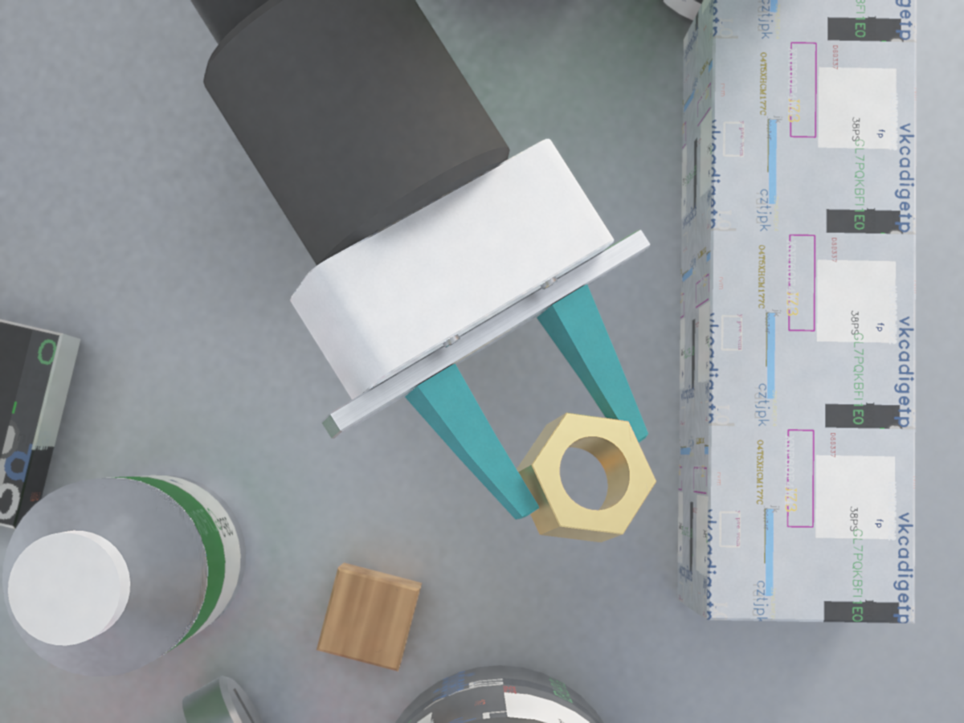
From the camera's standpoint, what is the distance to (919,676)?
1.937 feet

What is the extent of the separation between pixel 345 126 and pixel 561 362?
0.179 metres

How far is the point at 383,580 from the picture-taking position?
0.563 meters

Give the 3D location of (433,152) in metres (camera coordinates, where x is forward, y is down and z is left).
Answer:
(0.442, -0.056, 0.013)

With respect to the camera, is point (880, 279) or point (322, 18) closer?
point (322, 18)

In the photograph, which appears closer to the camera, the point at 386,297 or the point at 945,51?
the point at 386,297

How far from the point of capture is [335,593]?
0.562 meters

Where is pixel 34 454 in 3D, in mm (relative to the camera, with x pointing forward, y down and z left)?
(568, 32, 153)

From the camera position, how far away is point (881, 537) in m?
0.518

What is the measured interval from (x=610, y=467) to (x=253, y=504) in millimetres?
168

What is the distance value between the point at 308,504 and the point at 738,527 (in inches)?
6.30

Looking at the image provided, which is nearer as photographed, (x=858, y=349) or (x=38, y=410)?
(x=858, y=349)

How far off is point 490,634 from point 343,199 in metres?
0.206

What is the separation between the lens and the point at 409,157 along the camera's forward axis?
44.1 centimetres

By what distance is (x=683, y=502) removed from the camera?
1.900 feet

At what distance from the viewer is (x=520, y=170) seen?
18.30 inches

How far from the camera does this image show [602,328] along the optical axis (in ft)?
1.557
